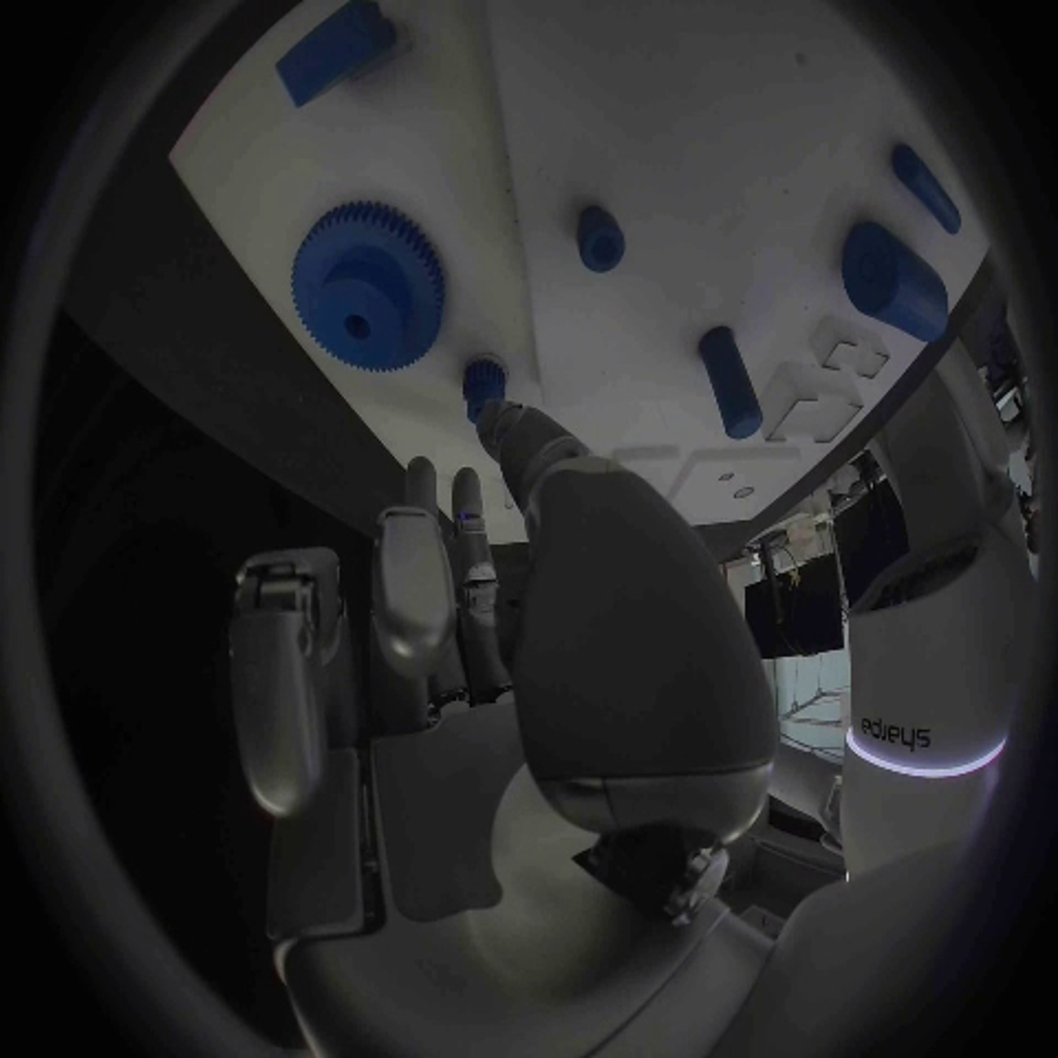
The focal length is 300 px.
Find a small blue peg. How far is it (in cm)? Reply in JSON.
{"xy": [483, 386], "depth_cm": 13.1}
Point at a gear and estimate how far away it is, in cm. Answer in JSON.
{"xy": [369, 272], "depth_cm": 7.6}
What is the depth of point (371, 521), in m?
0.316
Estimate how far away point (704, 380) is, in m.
0.123
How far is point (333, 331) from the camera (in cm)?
8.9
